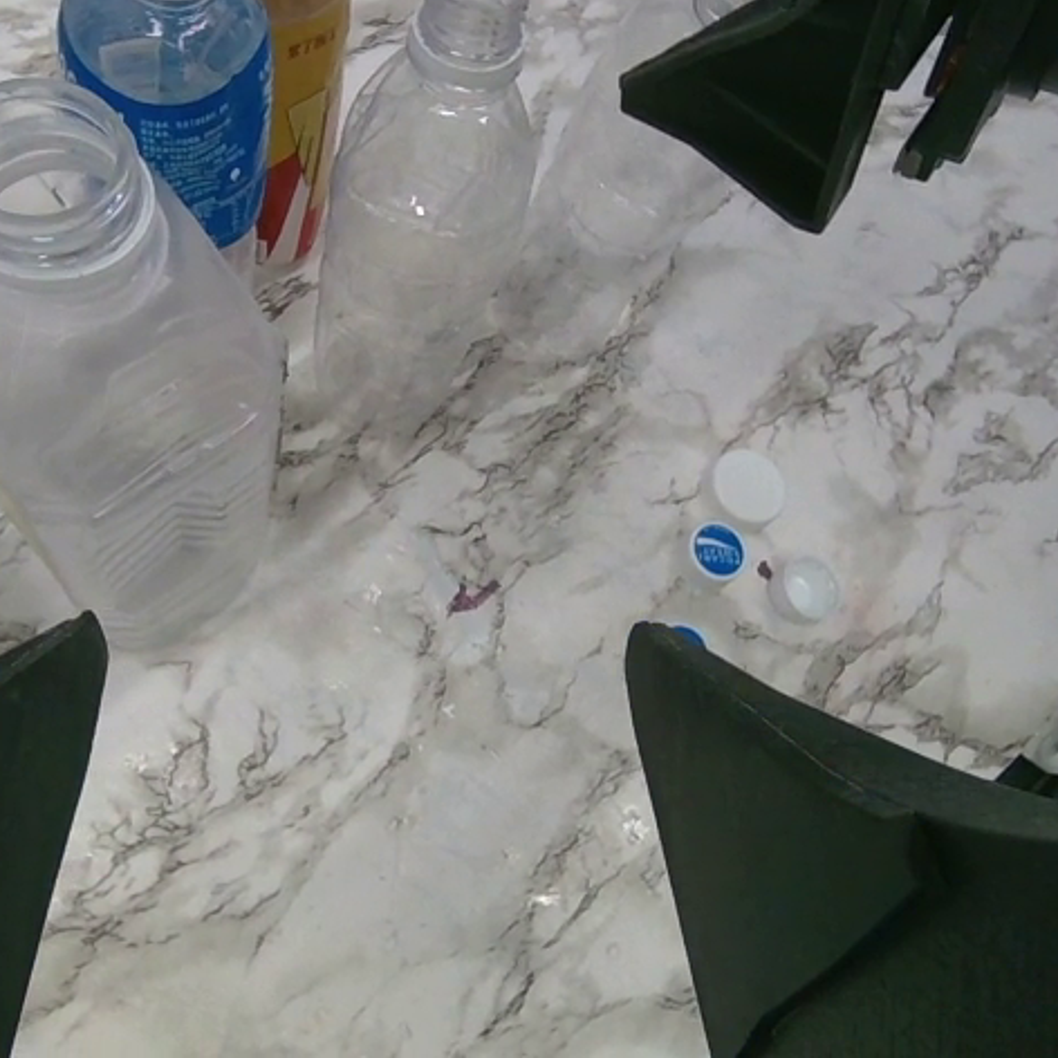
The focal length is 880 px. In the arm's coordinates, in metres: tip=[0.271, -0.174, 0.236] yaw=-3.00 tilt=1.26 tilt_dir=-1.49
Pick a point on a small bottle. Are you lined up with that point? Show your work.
Small bottle: pixel (438, 144)
Where the gripper would land if lowered straight down: (289, 778)
Gap right in the picture: about 0.025 m
Gap up in the picture: about 0.159 m
Picture right, in the arm's axes = (cos(yaw), sin(yaw)) = (cos(-3.00), sin(-3.00)) = (-0.990, -0.141)
Picture up, in the arm's axes = (-sin(yaw), cos(yaw)) = (0.141, -0.990)
Move = gap right * picture right + gap up * picture up = 0.025 * (-0.990, -0.141) + 0.159 * (0.141, -0.990) = (-0.002, -0.161) m
Target = tip + move = (0.271, -0.174) + (-0.002, -0.161) = (0.269, -0.335) m
Distance to move = sqrt((-0.002)^2 + (-0.161)^2) = 0.161 m
Lined up (within 0.02 m)? 0.161 >= 0.02, so no
